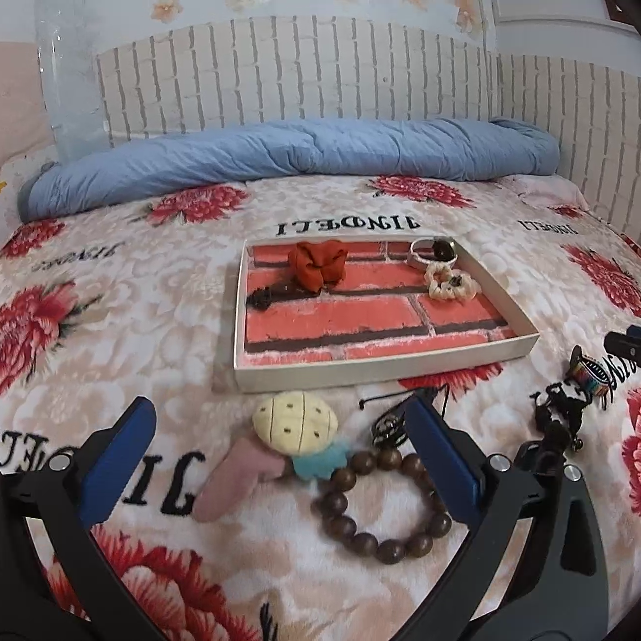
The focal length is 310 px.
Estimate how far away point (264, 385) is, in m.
0.254
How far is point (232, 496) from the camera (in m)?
0.185
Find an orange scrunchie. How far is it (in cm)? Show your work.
Pixel: (315, 263)
Edge pixels: (290, 268), (344, 265)
Size in the image = sqrt((344 - 290)^2 + (268 - 265)^2) = 54 px
Actual size ≈ 6.5 cm
Depth = focal length * actual size / size in the image = 310 * 6.5 / 54 = 37.3 cm
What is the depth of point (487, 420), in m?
0.216
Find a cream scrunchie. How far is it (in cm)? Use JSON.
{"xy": [446, 283], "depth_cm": 35.2}
